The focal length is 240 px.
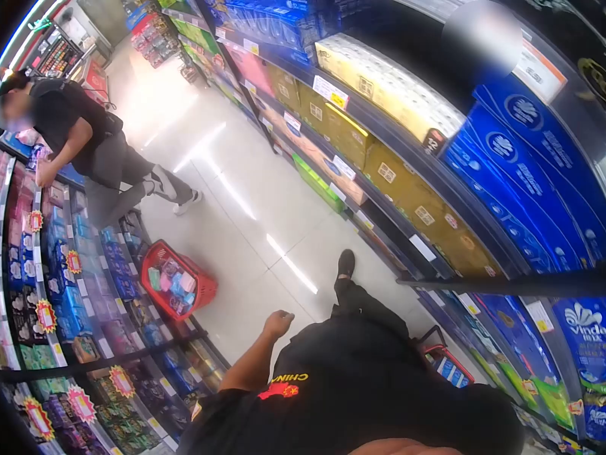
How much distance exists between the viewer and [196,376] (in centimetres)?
104.5

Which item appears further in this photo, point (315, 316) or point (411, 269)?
point (315, 316)

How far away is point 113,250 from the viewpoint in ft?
3.74

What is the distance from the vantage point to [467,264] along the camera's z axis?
47.8cm

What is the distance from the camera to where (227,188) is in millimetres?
3117

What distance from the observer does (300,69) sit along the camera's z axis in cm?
44.1

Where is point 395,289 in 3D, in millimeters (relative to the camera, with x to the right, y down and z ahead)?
(569, 388, 1342)

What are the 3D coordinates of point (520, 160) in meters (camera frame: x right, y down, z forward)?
(0.285, -0.089, 0.198)

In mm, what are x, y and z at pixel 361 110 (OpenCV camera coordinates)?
(109, -225, 400)

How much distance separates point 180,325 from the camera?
4.320 ft

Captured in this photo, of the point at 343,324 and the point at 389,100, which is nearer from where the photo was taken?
the point at 389,100

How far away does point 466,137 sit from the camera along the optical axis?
0.883ft

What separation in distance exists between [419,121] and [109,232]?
1.73m

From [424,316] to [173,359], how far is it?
1532mm

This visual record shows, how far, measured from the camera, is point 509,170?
0.749 ft

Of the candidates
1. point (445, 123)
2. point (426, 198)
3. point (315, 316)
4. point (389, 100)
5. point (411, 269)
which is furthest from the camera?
point (315, 316)

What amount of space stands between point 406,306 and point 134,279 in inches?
69.45

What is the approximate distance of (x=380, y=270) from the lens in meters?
1.32

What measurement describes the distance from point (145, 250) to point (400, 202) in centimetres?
163.1

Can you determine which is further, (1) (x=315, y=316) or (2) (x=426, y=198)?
(1) (x=315, y=316)

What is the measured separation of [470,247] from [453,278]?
0.724 feet

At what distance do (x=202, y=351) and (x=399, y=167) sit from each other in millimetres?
1557

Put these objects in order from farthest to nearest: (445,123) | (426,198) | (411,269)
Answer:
(411,269) → (426,198) → (445,123)
